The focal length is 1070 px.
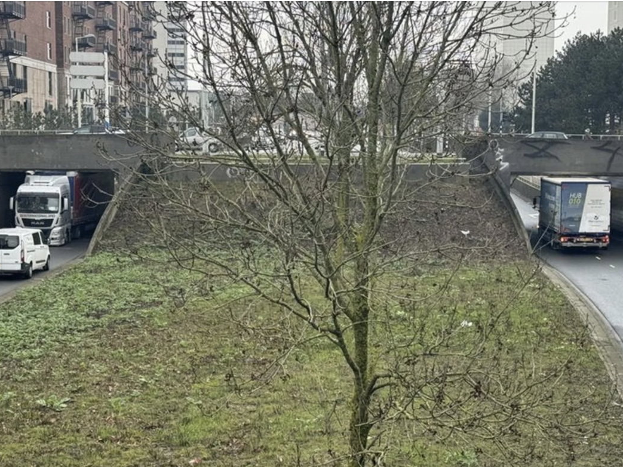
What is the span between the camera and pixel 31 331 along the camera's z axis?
75.9 ft

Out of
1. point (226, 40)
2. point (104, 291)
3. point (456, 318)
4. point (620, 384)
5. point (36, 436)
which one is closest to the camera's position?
point (226, 40)

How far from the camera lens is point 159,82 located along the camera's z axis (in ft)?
36.2

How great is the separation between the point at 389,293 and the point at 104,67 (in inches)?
1333

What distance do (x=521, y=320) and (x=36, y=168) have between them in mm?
29565

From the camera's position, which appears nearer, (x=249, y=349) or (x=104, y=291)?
(x=249, y=349)

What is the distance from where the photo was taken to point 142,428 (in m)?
15.5

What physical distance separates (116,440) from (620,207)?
146ft

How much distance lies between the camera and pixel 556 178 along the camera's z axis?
4866cm

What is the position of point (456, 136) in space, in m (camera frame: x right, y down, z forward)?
(1.62, -1.09, 11.93)

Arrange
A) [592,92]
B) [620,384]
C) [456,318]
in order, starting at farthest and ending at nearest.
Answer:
[592,92], [456,318], [620,384]

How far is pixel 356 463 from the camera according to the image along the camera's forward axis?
390 inches

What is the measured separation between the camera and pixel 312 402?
42.0ft

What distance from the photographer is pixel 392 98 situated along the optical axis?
10229mm

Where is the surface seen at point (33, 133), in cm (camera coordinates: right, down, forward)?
(-1373, -494, 5303)

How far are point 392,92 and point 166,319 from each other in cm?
1404

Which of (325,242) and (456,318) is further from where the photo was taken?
(456,318)

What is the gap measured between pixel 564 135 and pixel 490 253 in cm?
5706

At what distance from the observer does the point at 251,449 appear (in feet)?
47.1

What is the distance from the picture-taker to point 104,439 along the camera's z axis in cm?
1486

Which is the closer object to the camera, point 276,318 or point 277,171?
point 277,171

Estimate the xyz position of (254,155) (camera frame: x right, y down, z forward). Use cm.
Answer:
(-54, -74, 1015)

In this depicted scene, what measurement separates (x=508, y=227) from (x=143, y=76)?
3273cm
